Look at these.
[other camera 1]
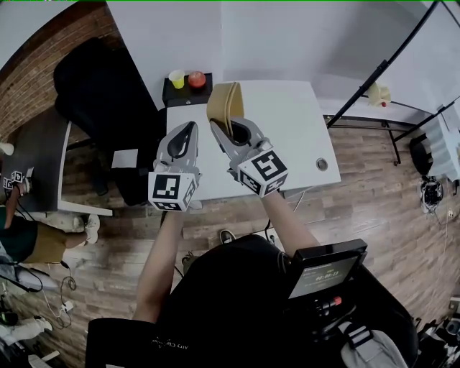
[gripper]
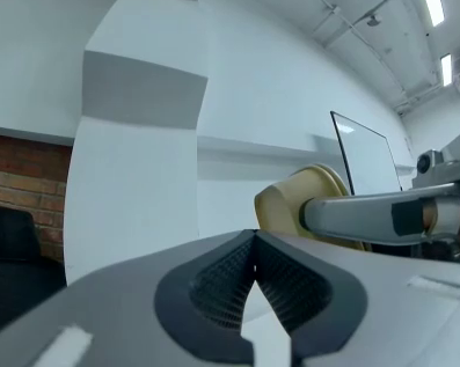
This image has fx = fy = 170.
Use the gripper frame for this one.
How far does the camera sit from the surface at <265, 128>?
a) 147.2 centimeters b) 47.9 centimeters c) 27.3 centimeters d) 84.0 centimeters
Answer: d)
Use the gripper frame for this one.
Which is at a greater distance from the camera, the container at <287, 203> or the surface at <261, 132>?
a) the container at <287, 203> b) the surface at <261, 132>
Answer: b)
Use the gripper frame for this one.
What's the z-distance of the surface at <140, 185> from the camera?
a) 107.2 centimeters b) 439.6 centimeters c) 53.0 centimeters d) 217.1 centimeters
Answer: c)
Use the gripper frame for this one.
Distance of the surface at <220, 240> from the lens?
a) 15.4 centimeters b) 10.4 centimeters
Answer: b)
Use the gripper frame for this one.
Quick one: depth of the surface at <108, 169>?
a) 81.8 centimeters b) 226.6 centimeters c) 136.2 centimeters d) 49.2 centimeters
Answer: d)
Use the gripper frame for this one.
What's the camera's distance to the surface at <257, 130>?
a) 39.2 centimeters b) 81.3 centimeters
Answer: b)
